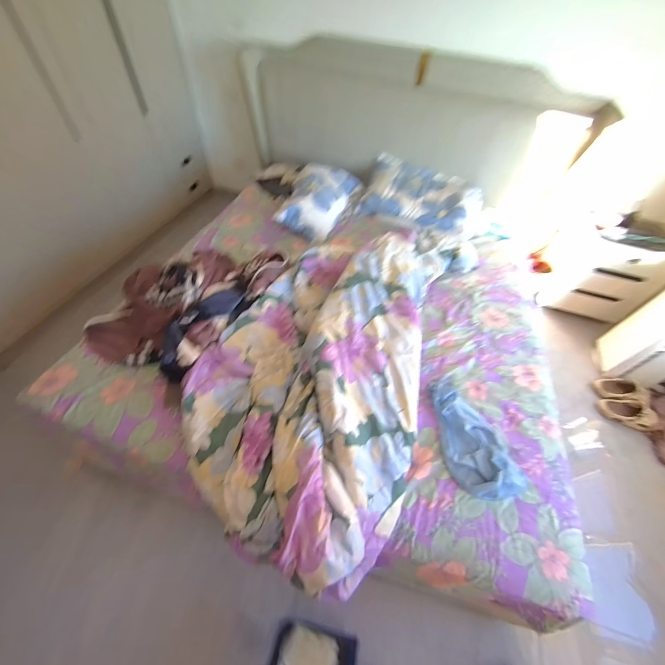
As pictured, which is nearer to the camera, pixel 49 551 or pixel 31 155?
pixel 49 551

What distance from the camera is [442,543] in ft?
2.565

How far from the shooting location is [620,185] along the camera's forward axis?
5.236 ft

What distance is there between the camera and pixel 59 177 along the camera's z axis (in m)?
1.461

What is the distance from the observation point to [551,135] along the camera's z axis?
1.578 meters

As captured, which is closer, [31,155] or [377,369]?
[377,369]

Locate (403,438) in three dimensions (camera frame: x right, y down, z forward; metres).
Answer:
(0.210, 0.314, 0.876)

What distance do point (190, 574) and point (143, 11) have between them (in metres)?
2.638

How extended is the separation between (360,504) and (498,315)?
1004 millimetres

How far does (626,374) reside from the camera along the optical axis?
161.9 cm

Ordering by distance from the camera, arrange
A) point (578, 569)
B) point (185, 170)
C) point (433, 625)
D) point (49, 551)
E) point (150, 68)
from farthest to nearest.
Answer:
1. point (185, 170)
2. point (150, 68)
3. point (49, 551)
4. point (433, 625)
5. point (578, 569)

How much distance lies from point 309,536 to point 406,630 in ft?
2.626

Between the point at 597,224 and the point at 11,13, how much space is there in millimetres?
2813

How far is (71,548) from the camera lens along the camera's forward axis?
117.1 cm

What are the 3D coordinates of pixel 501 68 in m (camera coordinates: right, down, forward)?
(0.852, -1.332, 1.497)

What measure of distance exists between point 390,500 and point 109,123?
86.60 inches

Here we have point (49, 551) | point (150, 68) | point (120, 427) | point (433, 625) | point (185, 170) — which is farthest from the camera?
point (185, 170)

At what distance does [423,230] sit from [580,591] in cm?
140.8

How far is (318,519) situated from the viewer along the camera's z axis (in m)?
0.621

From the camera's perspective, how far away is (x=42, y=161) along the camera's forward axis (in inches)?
53.99

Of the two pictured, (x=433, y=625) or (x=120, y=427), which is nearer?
(x=120, y=427)

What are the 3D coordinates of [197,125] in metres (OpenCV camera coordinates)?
(-0.960, -1.477, 2.108)

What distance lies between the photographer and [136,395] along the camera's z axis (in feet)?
3.145
